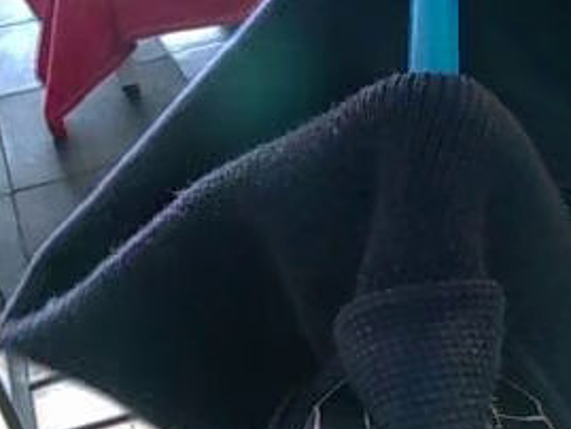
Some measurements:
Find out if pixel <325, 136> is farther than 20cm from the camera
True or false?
false
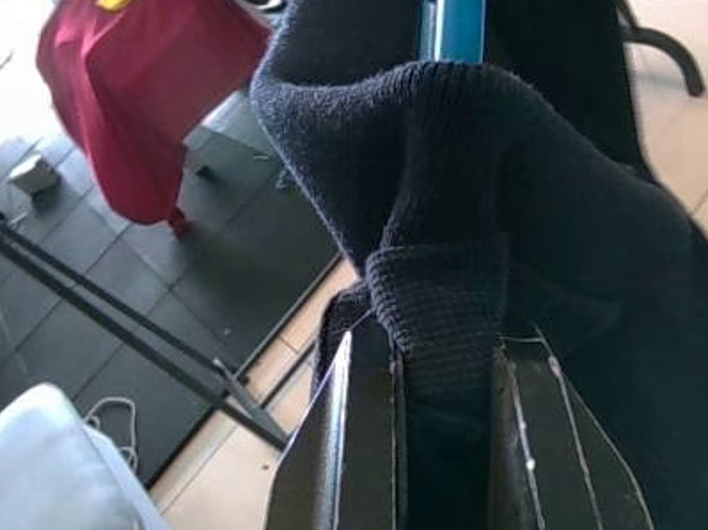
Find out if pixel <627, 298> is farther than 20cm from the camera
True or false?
false
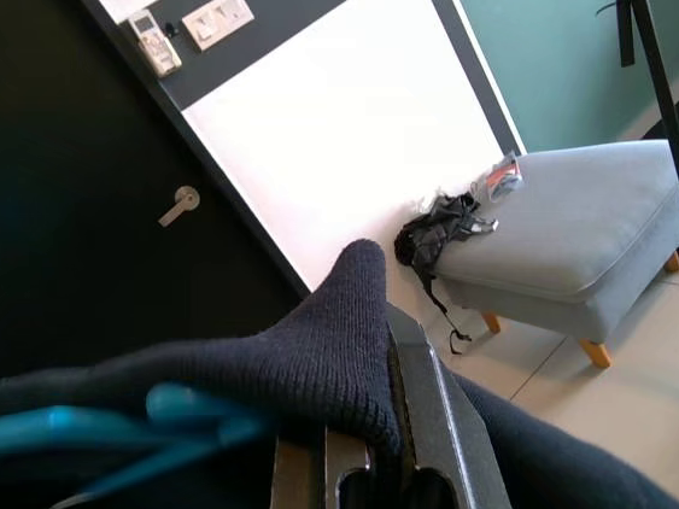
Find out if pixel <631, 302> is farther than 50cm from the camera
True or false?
true
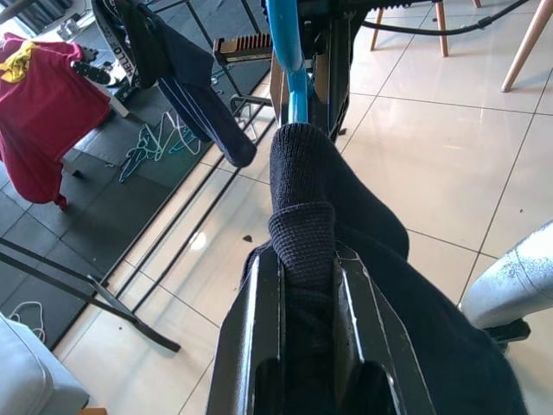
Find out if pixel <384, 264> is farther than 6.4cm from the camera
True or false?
true
